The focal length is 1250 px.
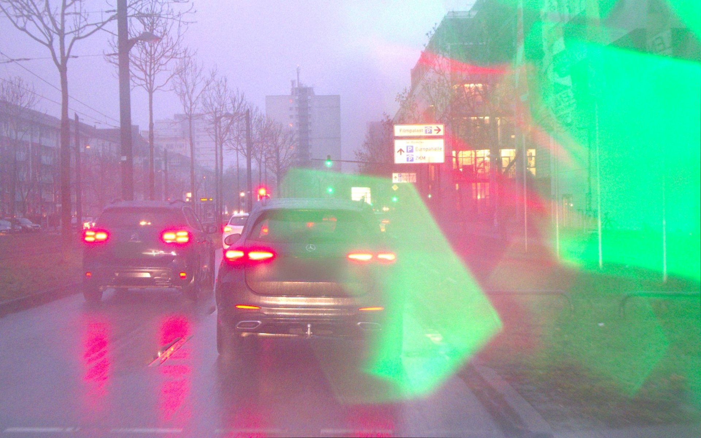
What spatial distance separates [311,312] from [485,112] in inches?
1504

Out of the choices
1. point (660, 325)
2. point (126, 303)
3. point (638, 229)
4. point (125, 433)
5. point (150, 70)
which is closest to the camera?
point (125, 433)

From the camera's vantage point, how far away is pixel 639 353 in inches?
483

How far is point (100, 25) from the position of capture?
29.0m

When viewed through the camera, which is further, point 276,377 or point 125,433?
point 276,377

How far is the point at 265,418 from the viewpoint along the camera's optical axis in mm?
11453

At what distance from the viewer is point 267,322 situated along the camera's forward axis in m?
11.5

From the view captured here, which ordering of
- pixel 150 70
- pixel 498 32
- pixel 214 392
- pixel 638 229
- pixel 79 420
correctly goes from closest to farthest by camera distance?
pixel 79 420
pixel 214 392
pixel 150 70
pixel 498 32
pixel 638 229

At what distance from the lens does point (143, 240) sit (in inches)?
760

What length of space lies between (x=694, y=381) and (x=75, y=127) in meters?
20.9

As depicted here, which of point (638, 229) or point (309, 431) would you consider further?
point (638, 229)

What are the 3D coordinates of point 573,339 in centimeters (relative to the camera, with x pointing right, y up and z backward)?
(242, -134, -1347)

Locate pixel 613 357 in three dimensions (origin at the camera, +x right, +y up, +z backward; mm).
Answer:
(2515, -1348, -11846)

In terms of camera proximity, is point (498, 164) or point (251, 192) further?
point (498, 164)

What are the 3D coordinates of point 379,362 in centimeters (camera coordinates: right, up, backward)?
(29, -135, -1151)

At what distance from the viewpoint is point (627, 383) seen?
10476 mm

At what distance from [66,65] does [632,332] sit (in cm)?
1800

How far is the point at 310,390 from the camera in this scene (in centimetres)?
1144

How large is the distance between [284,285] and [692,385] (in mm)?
3720

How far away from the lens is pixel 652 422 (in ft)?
28.1

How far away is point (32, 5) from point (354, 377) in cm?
1784

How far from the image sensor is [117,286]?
19322mm

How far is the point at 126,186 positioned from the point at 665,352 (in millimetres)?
9876
